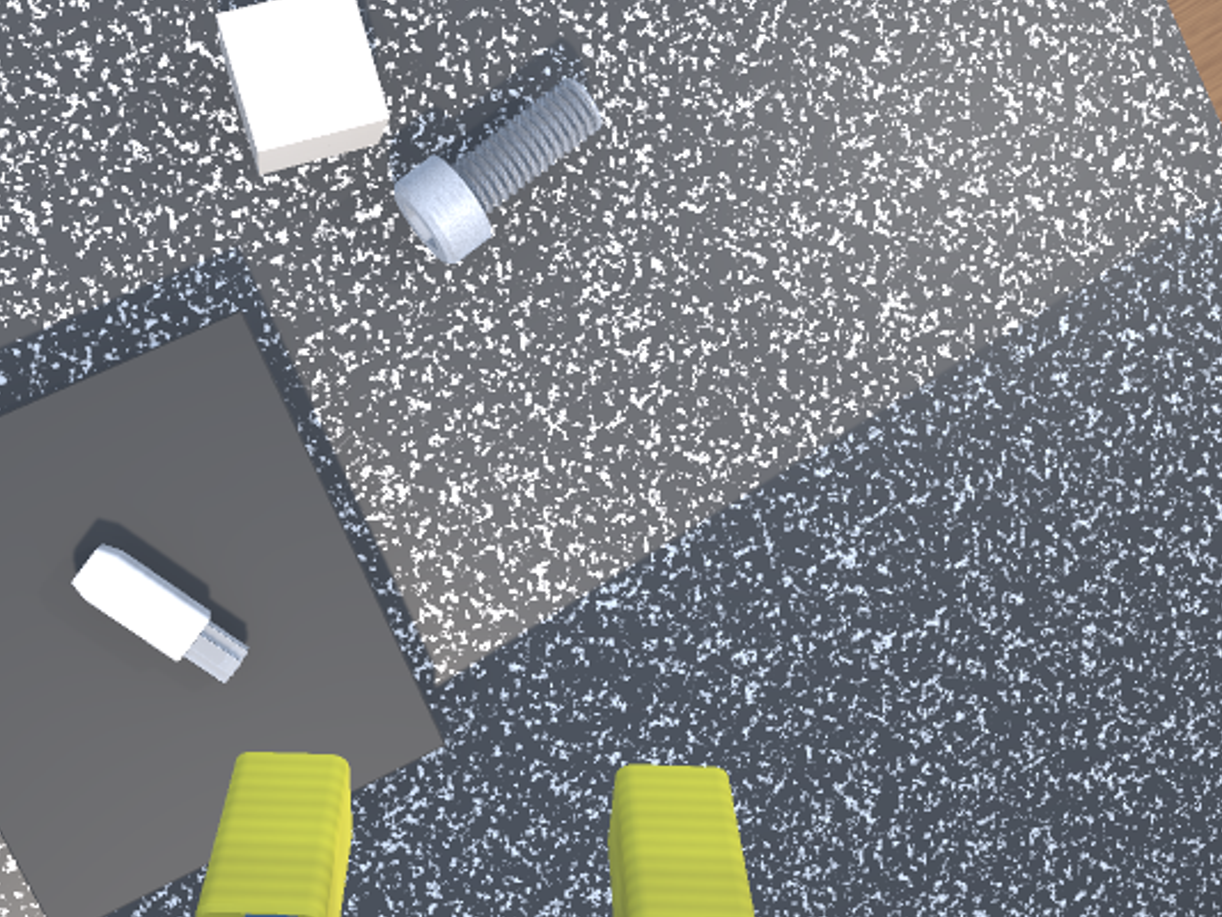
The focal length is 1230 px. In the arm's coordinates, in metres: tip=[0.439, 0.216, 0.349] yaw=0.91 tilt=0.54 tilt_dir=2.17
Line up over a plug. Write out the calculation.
Plug: at (157, 610)
Where the gripper would land: (337, 519)
Gap right in the picture ≈ -0.053 m
Gap up in the picture ≈ -0.027 m
Picture right, in the arm's axes = (cos(yaw), sin(yaw)) = (cos(0.91), sin(0.91)) = (0.614, 0.790)
Picture up, in the arm's axes = (-sin(yaw), cos(yaw)) = (-0.790, 0.614)
Move = gap right × picture right + gap up × picture up = -0.053 × (0.614, 0.790) + (-0.027) × (-0.790, 0.614) = (-0.011, -0.058) m
Target = tip + move = (0.439, 0.216) + (-0.011, -0.058) = (0.428, 0.158) m
Distance to move = √((-0.011)² + (-0.058)²) = 0.059 m
Lined up before moving (within 0.02 m)? 0.059 ≥ 0.02, so no
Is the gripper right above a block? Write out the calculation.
Block: at (303, 76)
Where the gripper would land: (337, 519)
Gap right in the picture ≈ -0.014 m
Gap up in the picture ≈ 0.129 m
Picture right, in the arm's axes = (cos(yaw), sin(yaw)) = (cos(0.91), sin(0.91)) = (0.614, 0.790)
Picture up, in the arm's axes = (-sin(yaw), cos(yaw)) = (-0.790, 0.614)
Move = gap right × picture right + gap up × picture up = -0.014 × (0.614, 0.790) + 0.129 × (-0.790, 0.614) = (-0.111, 0.068) m
Target = tip + move = (0.439, 0.216) + (-0.111, 0.068) = (0.328, 0.284) m
Distance to move = √((-0.111)² + 0.068²) = 0.130 m
Lined up (within 0.02 m)? 0.130 ≥ 0.02, so no
